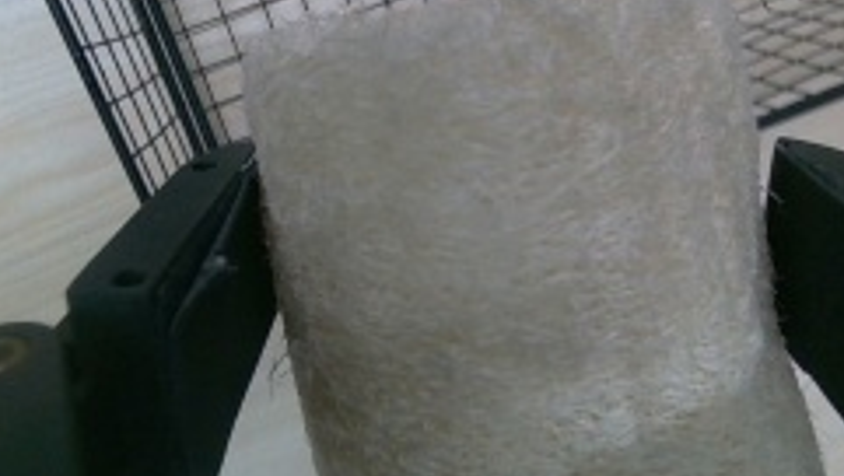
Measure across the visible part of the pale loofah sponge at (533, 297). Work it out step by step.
Real size ≈ 5.4 cm
Edges: (292, 344), (763, 254)
Size in pixels = √((763 - 292)² + (344 - 254)²) = 480 px
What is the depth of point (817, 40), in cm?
26.8
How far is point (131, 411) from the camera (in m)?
0.067
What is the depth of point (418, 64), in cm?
7.6
